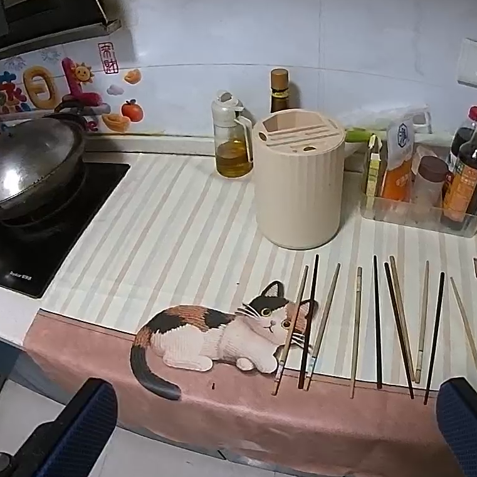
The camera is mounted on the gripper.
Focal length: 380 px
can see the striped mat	Yes
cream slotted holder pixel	[301, 177]
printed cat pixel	[223, 331]
